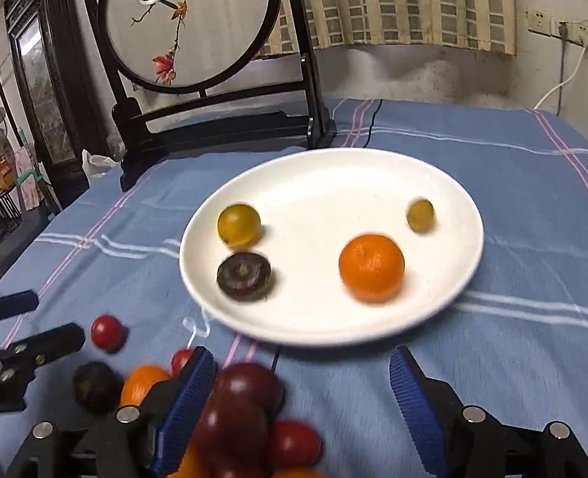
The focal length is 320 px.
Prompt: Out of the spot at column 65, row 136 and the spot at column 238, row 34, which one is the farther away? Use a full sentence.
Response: Of the spot at column 65, row 136 and the spot at column 238, row 34, the more distant from the viewpoint is the spot at column 65, row 136.

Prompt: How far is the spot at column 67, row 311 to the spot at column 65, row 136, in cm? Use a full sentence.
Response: The distance from the spot at column 67, row 311 to the spot at column 65, row 136 is 152.8 centimetres.

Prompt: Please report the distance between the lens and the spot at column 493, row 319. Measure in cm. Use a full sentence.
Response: The z-distance from the camera to the spot at column 493, row 319 is 18.8 centimetres.

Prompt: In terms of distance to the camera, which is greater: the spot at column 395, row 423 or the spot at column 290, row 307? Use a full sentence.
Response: Given the spot at column 395, row 423 and the spot at column 290, row 307, the farther one from the lens is the spot at column 290, row 307.

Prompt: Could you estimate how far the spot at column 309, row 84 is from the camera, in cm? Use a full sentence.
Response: The depth of the spot at column 309, row 84 is 38.5 centimetres.

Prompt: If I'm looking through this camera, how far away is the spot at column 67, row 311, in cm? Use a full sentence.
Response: Looking through the camera, the spot at column 67, row 311 is about 27.7 centimetres away.

